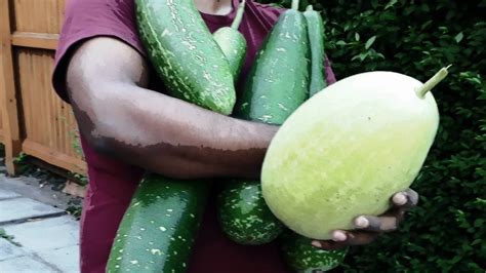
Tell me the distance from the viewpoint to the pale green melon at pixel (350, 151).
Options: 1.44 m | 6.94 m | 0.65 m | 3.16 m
1.44 m

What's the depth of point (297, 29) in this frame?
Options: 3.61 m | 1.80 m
1.80 m

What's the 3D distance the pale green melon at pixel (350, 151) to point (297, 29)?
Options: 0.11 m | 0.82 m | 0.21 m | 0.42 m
0.42 m

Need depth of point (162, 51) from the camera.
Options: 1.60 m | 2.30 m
1.60 m

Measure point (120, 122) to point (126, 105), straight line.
0.03 m

